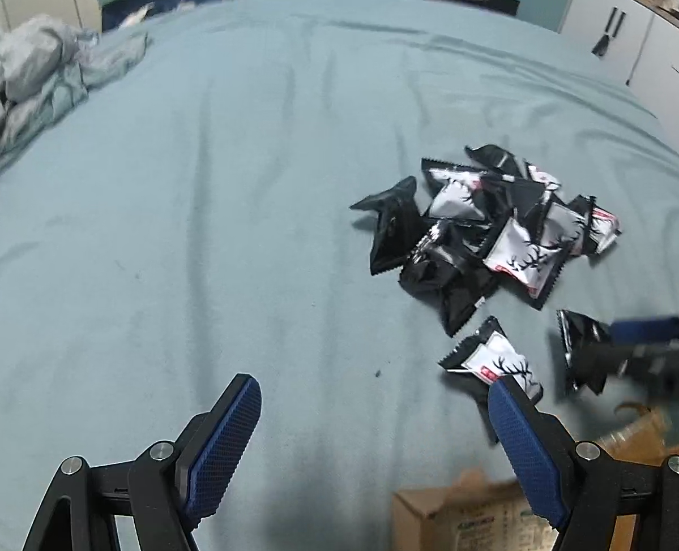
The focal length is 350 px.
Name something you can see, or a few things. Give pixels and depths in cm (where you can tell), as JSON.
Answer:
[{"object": "open cardboard box", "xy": [470, 532], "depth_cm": 15.6}, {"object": "black packet", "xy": [579, 341]}]

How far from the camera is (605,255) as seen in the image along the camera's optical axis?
259 millimetres

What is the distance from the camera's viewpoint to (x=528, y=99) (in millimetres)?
388

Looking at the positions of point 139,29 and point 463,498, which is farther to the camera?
point 139,29

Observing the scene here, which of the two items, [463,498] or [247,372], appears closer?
[463,498]

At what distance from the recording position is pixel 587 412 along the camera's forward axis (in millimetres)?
189

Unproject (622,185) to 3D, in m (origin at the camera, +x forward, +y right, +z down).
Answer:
(0.312, 0.338, -0.114)

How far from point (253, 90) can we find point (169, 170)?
152 millimetres

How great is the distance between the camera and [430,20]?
0.532 meters

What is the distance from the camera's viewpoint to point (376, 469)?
17.9 cm

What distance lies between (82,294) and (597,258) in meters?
0.447

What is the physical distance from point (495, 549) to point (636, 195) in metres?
0.412

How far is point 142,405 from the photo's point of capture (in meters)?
0.191

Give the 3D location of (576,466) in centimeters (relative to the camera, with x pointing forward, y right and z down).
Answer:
(6.0, 5.5, 4.6)

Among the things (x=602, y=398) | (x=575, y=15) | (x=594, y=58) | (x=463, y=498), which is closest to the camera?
(x=463, y=498)

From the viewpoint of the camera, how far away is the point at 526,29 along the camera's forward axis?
0.589 metres

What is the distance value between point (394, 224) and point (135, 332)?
0.652 feet

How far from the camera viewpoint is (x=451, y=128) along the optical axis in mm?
334
